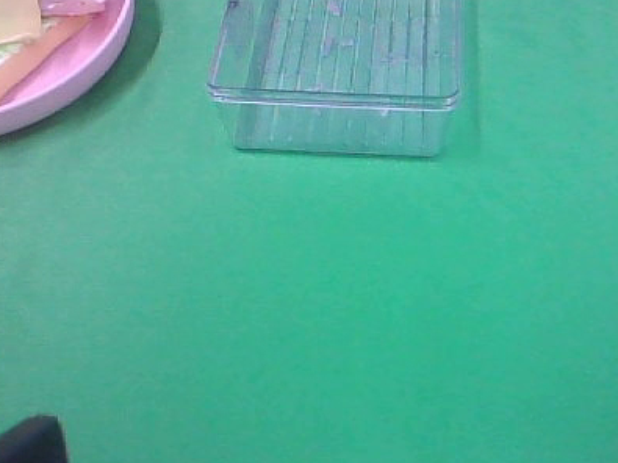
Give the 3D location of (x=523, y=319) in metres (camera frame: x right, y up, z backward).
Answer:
(0.103, -0.043, -0.370)

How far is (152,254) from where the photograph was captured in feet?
1.336

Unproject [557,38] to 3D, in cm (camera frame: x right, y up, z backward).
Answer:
(15.6, 12.1, -48.7)

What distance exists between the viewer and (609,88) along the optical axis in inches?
18.08

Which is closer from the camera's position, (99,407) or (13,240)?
(99,407)

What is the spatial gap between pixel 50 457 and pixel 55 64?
411mm

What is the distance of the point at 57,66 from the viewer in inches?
19.06

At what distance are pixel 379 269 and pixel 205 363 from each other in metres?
0.097

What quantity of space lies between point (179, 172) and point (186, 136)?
2.7cm

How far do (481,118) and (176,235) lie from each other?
186 mm

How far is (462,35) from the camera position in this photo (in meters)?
0.494

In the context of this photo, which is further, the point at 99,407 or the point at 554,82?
the point at 554,82

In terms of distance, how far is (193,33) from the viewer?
19.95 inches

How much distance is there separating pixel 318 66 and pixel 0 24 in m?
0.184

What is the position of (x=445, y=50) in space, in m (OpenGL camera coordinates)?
(0.084, 0.112, -0.484)

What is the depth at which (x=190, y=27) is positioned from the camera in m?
0.511

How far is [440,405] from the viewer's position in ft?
1.140

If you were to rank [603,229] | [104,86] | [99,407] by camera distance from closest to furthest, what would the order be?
[99,407] < [603,229] < [104,86]

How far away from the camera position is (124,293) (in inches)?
15.49

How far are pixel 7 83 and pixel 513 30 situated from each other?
1.008 feet

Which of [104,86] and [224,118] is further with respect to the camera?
[104,86]

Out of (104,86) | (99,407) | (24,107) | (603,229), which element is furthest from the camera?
(104,86)

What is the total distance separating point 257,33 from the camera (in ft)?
1.633
